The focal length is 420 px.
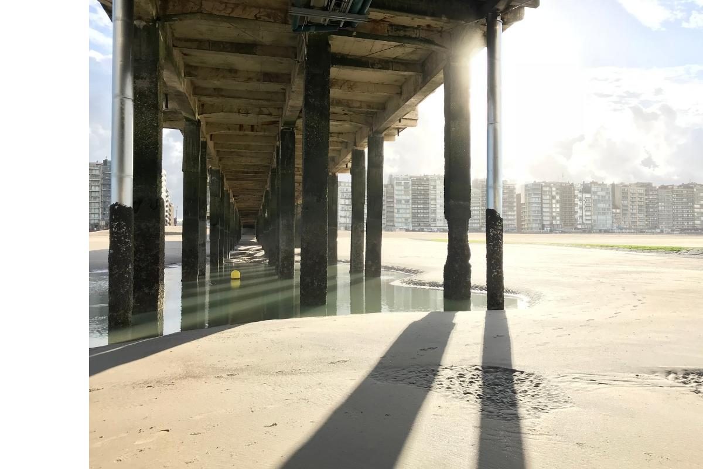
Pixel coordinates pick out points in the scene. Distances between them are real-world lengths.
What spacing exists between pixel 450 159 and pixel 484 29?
9.62 ft

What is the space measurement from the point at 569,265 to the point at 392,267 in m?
6.72

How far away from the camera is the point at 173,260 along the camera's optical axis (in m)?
22.8

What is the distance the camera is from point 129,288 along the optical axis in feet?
20.9

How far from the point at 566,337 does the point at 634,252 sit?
24127mm

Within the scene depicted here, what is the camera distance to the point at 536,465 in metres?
2.13

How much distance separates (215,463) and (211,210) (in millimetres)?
17895

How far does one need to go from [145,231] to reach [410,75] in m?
7.96

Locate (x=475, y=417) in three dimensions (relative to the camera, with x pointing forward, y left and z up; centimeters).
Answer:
(270, -79, -116)

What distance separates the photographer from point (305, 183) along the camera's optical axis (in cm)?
830

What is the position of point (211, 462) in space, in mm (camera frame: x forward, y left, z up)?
(2162, 711, -1162)

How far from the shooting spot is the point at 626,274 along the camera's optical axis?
1241 cm

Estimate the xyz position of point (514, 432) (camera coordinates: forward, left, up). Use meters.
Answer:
(2.48, -0.95, -1.16)

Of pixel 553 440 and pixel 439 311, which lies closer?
pixel 553 440

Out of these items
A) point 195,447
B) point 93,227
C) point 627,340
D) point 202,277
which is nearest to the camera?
point 195,447

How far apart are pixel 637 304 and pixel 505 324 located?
3.22 m

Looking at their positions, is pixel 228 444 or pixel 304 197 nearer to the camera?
pixel 228 444

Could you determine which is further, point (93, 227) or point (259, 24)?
point (93, 227)

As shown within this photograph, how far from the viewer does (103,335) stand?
19.7ft

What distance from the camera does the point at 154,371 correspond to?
12.4ft

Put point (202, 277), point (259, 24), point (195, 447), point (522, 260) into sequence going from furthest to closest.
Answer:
point (522, 260) → point (202, 277) → point (259, 24) → point (195, 447)

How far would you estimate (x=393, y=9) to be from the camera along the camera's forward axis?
8.29 m

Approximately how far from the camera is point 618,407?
2.82 meters
